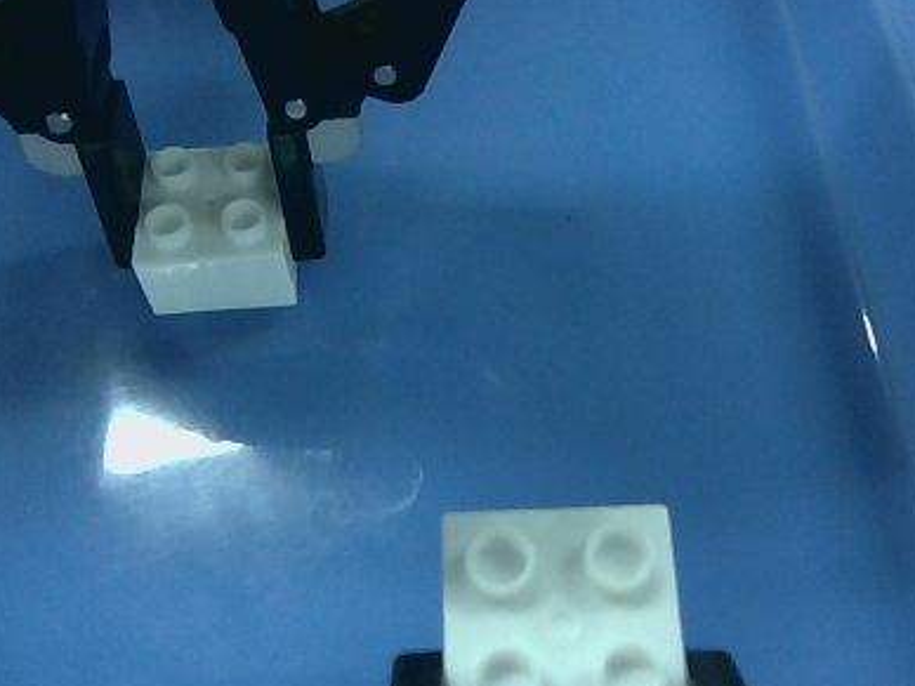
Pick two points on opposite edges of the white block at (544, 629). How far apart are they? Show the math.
Physical size ≈ 3.1 cm
Opposite edges: (445, 633), (681, 625)
Apparent size = √((681 − 445)² + (633 − 625)²) = 236 px
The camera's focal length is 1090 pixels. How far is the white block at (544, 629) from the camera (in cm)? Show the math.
Depth = focal length × physical size / apparent size = 1090 × 3.1 / 236 = 14.3 cm
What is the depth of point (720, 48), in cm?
27.5
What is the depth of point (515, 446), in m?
0.232
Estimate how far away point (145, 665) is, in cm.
21.8
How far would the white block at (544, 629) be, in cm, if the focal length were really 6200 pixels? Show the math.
Depth = focal length × physical size / apparent size = 6200 × 3.1 / 236 = 81.4 cm
